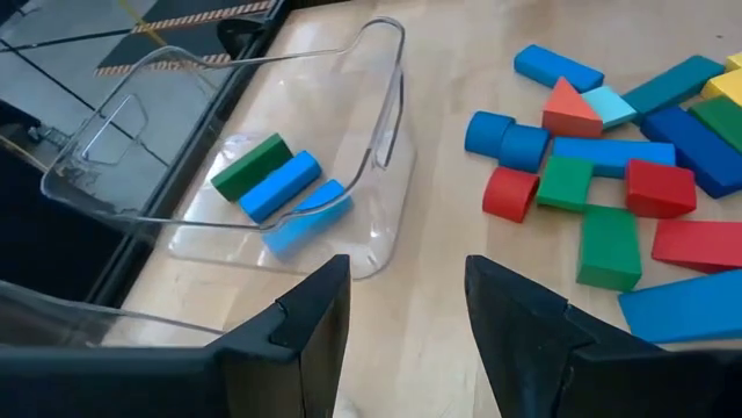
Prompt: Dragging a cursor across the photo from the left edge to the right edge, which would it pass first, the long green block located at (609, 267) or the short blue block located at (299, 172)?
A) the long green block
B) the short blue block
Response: B

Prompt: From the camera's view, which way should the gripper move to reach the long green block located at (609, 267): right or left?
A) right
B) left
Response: A

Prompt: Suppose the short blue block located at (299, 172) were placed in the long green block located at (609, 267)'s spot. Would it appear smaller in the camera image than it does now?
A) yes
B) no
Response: B

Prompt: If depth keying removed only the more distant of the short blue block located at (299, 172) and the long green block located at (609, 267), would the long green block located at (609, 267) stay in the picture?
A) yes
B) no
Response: A

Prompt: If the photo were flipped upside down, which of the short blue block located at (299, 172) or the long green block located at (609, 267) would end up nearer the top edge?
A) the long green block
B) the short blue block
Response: A

